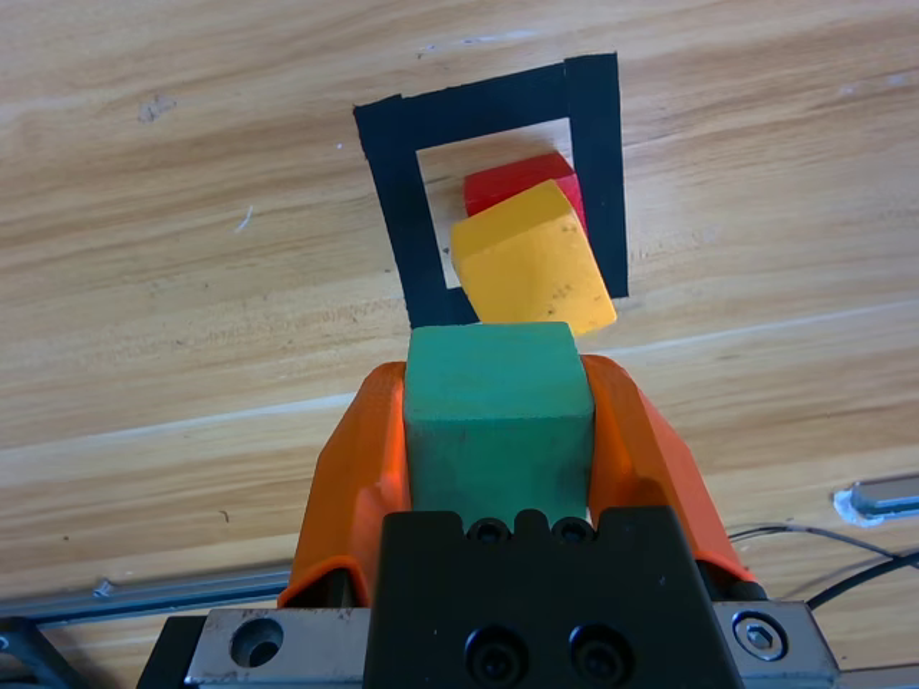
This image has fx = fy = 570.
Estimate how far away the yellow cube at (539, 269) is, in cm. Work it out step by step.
Real span ≈ 3.9 cm
Endpoints: (470, 301), (589, 247)
Span in pixels = √((589 − 470)² + (301 − 247)²) = 131 px
Distance from the camera = focal length × real span ÷ span in pixels = 570 × 3.9 ÷ 131 = 17.0 cm
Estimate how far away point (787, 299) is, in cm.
26.0
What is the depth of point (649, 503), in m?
0.099
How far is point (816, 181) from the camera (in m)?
0.233
